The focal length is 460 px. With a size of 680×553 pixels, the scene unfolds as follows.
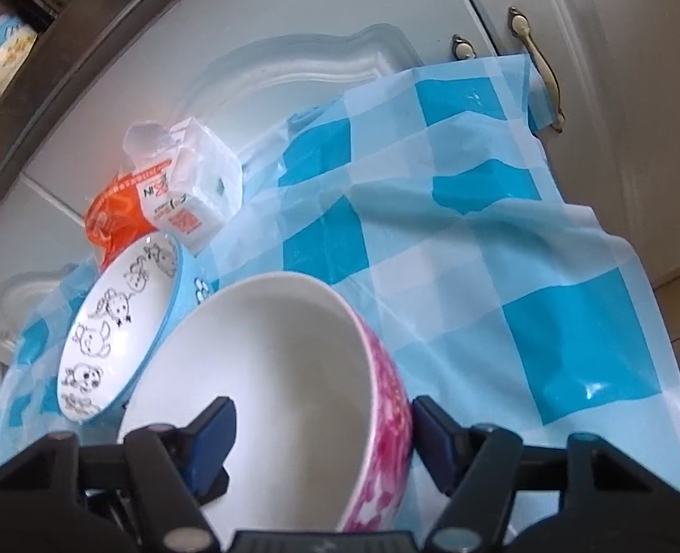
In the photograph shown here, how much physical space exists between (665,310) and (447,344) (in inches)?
24.62

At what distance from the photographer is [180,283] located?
197 millimetres

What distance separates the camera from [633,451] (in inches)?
4.51

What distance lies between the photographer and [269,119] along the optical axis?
335 millimetres

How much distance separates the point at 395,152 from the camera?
257 mm

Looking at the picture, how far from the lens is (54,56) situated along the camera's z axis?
244 millimetres

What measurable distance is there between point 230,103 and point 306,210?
123mm

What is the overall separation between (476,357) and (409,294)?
47 millimetres

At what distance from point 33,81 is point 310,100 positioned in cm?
21.2

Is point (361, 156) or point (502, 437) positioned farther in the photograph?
point (361, 156)

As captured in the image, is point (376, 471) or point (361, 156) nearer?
point (376, 471)

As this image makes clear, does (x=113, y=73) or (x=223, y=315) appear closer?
(x=223, y=315)

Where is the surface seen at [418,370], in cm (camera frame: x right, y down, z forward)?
(3.1, 3.7, 17.2)

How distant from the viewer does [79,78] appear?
0.899ft

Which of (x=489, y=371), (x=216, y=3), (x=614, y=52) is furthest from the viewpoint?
(x=614, y=52)

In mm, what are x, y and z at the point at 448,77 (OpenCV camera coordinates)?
(74, -134, 280)

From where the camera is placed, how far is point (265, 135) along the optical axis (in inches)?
13.53

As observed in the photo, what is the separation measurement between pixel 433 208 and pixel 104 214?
0.772 ft

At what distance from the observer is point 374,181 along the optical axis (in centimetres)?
24.0

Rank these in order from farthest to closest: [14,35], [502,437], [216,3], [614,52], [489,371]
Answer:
[14,35]
[614,52]
[216,3]
[489,371]
[502,437]

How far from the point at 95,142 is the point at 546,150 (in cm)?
39.2

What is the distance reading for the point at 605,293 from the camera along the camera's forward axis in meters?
0.15

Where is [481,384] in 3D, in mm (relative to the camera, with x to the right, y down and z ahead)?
(51, 38, 154)
